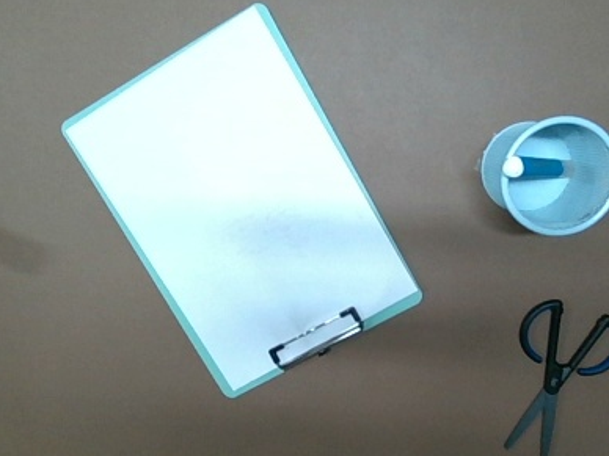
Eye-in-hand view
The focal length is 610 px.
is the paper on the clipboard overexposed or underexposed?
overexposed
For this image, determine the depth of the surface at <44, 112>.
58.7 cm
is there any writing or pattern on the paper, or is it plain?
plain, no clear writing
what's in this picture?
a clipboard with white paper, a light blue cup holding a marker, and a pair of black-handled scissors on a brown surface.
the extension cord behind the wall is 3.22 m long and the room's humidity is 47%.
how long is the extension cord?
3.22 m
